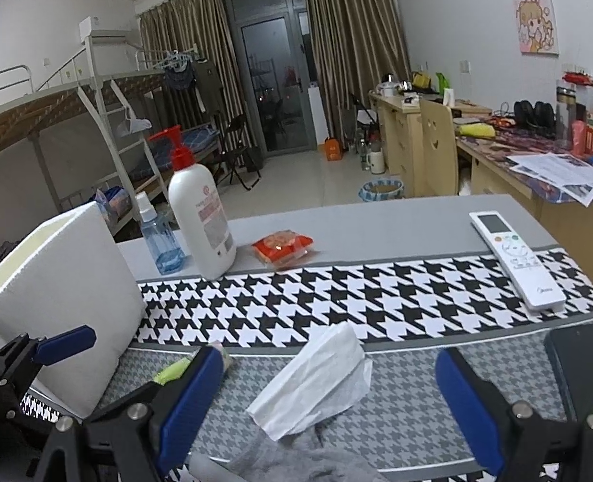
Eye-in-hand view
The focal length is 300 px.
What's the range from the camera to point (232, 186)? approximately 11 ft
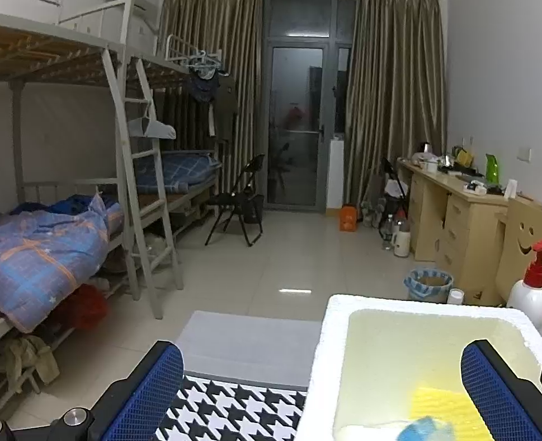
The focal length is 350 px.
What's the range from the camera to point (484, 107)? approximately 8 ft
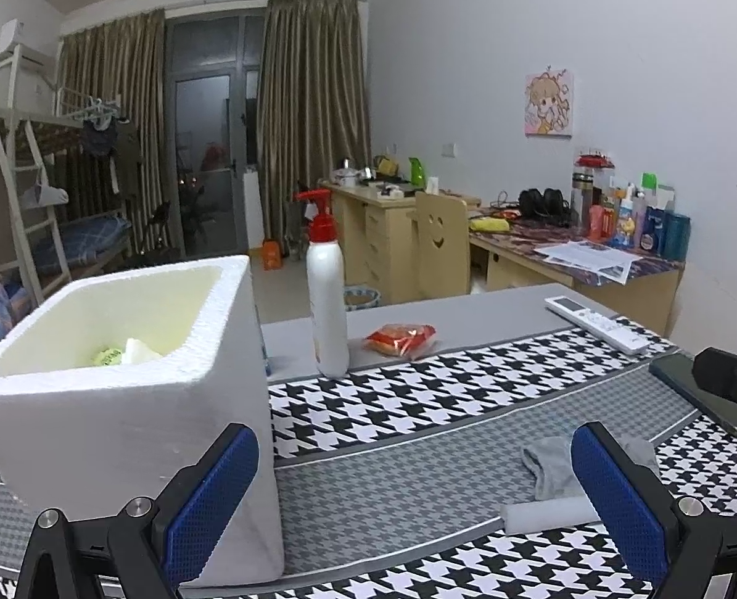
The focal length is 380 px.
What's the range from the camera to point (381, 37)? approximately 10 ft
